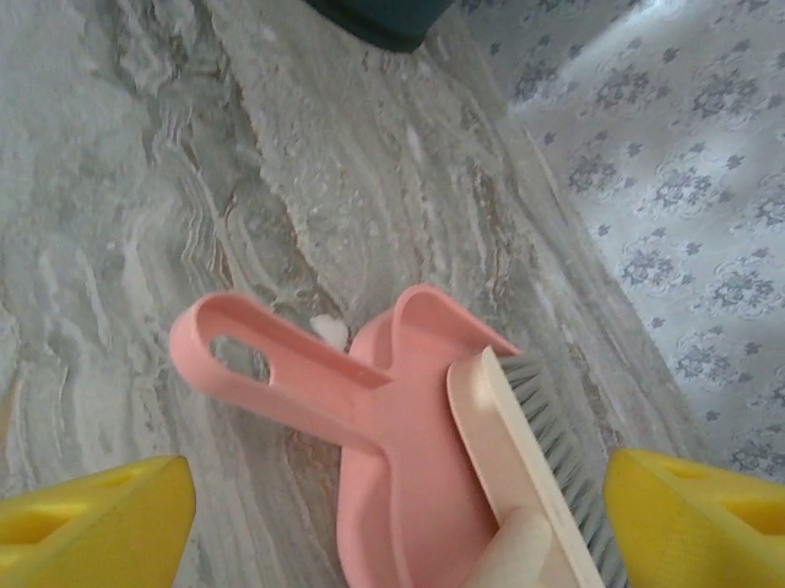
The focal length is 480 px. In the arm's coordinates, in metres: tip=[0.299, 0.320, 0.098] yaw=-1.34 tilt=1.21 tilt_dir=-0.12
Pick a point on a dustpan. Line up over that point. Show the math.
Dustpan: pixel (418, 526)
Spot straight below the gripper: (217, 535)
Error right in the picture ≈ 0.083 m
Error up in the picture ≈ 0.012 m
Picture right, in the arm's axes = (cos(yaw), sin(yaw)) = (cos(-1.34), sin(-1.34)) = (0.229, -0.973)
Picture up, in the arm's axes = (-sin(yaw), cos(yaw)) = (0.973, 0.229)
Move = error right × picture right + error up × picture up = 0.083 × (0.229, -0.973) + 0.012 × (0.973, 0.229) = (0.031, -0.078) m
New position = tip + move = (0.299, 0.320) + (0.031, -0.078) = (0.330, 0.242) m
Length of the move = √(0.031² + (-0.078)²) = 0.084 m
Lined up to begin with (within 0.02 m)? 0.084 ≥ 0.02, so no
